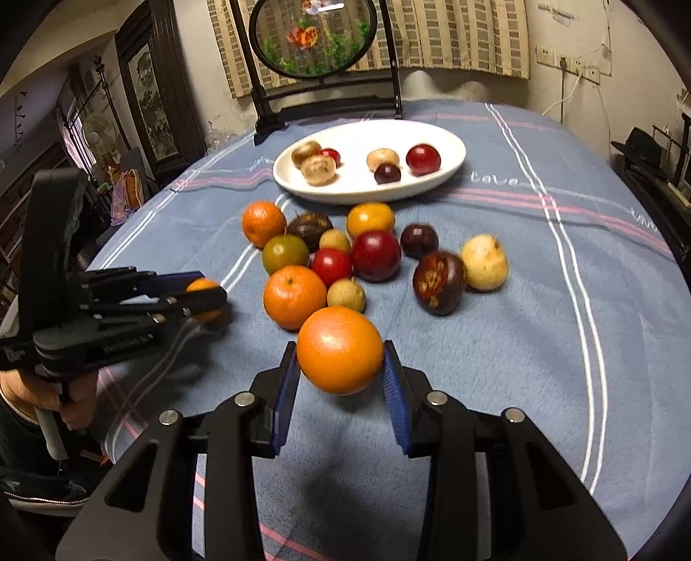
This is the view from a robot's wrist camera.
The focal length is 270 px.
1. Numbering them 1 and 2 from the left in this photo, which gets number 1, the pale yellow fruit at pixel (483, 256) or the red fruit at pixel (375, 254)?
The red fruit.
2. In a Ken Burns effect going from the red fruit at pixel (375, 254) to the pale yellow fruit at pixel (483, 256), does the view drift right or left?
Right.
